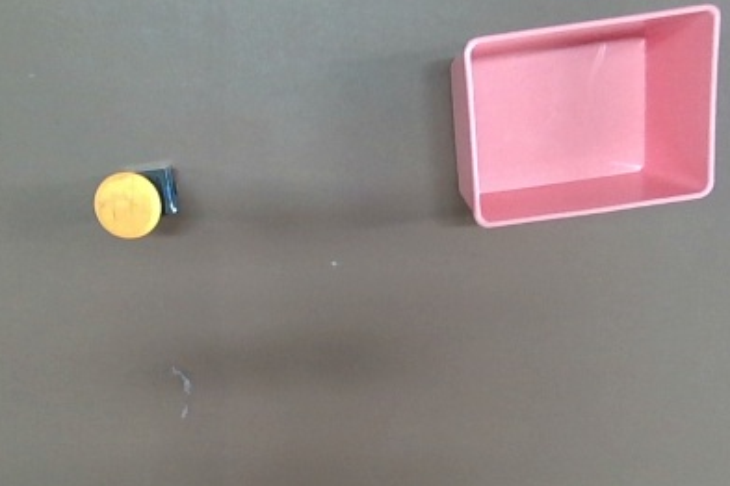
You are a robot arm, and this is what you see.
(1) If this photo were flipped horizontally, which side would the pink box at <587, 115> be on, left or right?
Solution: left
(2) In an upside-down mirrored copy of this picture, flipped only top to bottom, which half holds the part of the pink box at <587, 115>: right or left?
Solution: right
